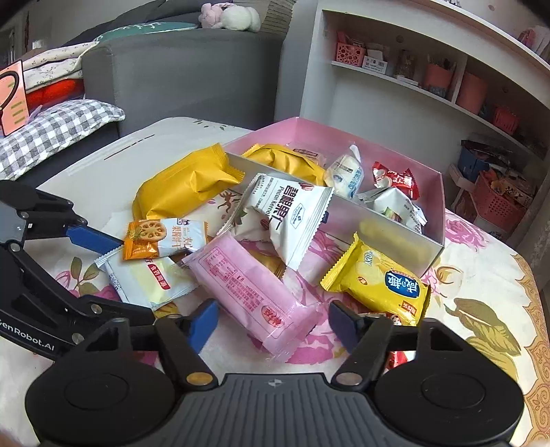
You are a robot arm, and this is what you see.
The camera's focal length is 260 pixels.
Starting a slow upward pan at the bottom of the picture, which would a viewer see before the other: the pink wrapper at pixel x=245, y=287 or the white packet at pixel x=281, y=211? -> The pink wrapper
Someone directly behind the camera, looking where it looks, wants to face the pink box at pixel x=415, y=250. Should they turn left or right? -> Right
If the camera pans right, will the yellow packet at pixel x=377, y=281 drift toward the middle of the frame? -> Yes
Working right-to-left across the frame, which of the white packet at pixel x=281, y=211 and the yellow packet at pixel x=377, y=281 gets handled last, the white packet at pixel x=281, y=211 or the yellow packet at pixel x=377, y=281? -> The white packet
